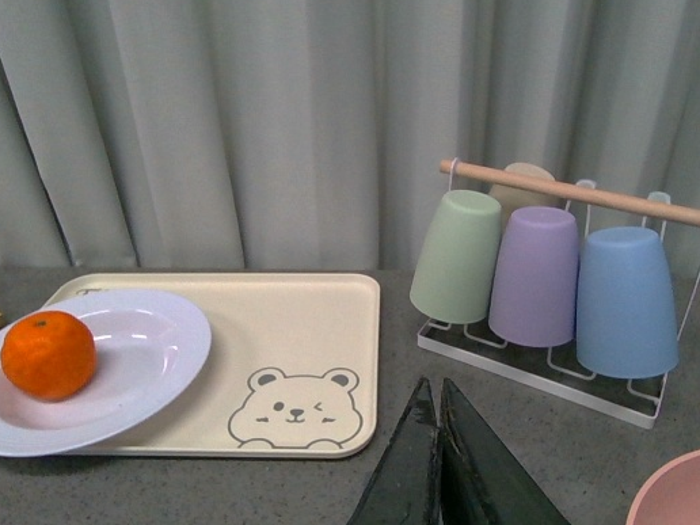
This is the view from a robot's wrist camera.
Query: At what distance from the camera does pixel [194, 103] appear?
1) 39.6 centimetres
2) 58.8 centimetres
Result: 2
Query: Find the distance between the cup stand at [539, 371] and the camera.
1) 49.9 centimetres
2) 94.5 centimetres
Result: 1
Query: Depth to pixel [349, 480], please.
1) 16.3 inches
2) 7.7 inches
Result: 1
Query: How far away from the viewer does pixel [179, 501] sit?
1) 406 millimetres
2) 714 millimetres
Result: 1
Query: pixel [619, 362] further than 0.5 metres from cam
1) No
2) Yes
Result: 1
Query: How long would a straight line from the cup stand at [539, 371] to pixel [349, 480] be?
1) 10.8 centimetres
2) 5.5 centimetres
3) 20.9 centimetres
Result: 3
